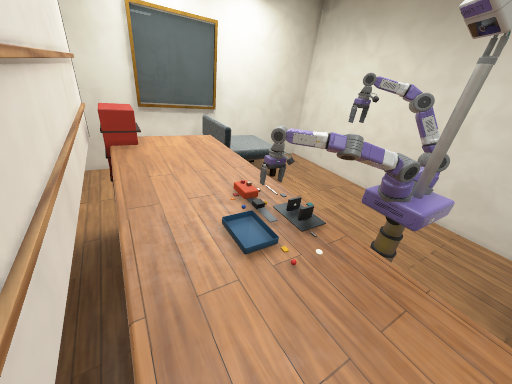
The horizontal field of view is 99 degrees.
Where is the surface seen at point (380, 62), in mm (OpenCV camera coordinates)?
(1948, -2027, 3430)

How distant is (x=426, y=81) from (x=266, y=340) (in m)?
3.821

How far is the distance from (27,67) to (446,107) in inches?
153.41

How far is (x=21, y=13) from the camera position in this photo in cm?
64.1

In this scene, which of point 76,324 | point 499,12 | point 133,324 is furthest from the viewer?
point 76,324

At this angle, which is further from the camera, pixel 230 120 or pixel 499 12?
pixel 230 120

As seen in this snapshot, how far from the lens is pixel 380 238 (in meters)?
1.306

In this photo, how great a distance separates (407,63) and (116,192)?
12.994 ft

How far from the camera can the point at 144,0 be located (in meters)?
2.836

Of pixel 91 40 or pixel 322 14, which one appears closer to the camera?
pixel 91 40

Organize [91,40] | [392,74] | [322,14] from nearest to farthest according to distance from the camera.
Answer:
[91,40] → [392,74] → [322,14]

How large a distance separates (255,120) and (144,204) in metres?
3.792

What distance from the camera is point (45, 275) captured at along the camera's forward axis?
48.0 cm

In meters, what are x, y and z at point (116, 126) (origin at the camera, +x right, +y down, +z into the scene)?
(-1.054, -0.495, 1.656)

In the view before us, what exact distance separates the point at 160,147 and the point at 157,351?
157.6cm

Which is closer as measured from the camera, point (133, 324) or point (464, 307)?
point (133, 324)

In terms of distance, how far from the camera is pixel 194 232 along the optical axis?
0.906m

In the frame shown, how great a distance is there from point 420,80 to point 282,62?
2.328 m

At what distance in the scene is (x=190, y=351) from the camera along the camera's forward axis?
52.2 cm

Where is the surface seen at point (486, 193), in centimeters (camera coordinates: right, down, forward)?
(278.7, 1.8, 265.0)

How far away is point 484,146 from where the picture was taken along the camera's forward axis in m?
2.602

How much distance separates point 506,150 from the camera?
246.0cm

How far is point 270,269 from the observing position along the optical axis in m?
0.776
